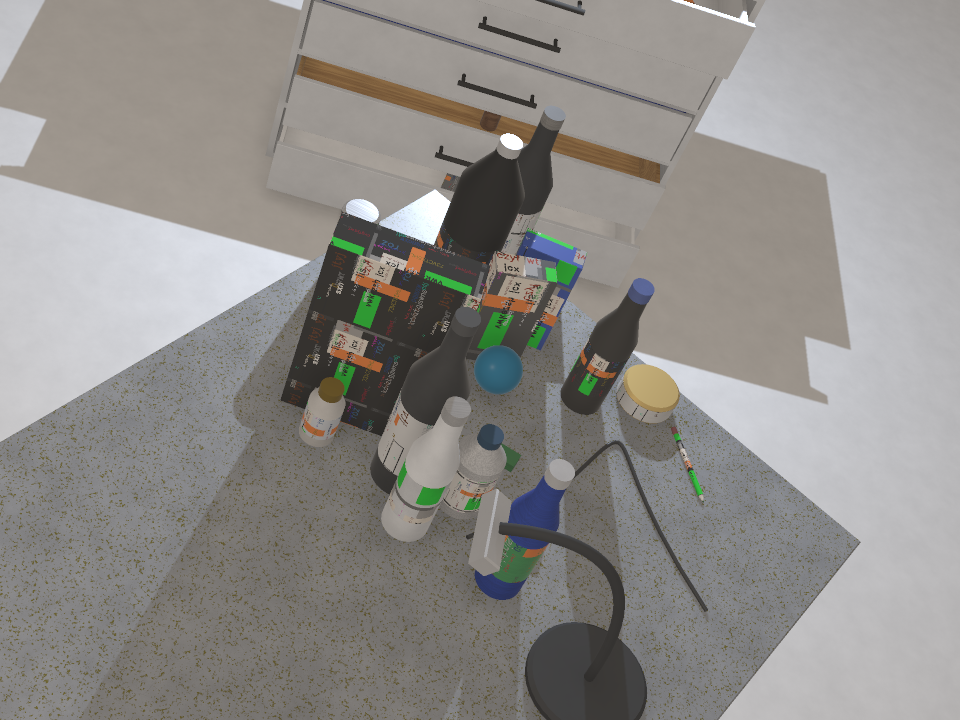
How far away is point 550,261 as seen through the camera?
5.876 ft

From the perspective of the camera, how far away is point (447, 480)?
5.143 feet

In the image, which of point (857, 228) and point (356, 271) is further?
point (857, 228)

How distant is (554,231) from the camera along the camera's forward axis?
2901mm

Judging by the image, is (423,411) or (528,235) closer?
(423,411)

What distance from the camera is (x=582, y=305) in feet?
9.714

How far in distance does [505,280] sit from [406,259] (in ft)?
0.800

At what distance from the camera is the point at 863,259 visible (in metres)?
3.376

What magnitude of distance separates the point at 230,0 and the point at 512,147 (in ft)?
5.934

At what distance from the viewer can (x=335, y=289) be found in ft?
5.162

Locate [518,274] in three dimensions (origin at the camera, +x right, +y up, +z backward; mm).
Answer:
(50, 111, -1756)

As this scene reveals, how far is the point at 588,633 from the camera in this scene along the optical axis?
5.328 ft

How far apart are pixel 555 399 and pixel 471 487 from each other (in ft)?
0.907

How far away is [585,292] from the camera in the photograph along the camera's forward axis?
299.1 cm

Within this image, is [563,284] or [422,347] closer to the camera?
[422,347]

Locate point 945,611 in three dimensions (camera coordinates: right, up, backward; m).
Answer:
(0.927, -0.501, -2.705)

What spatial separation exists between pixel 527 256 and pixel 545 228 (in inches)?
43.05
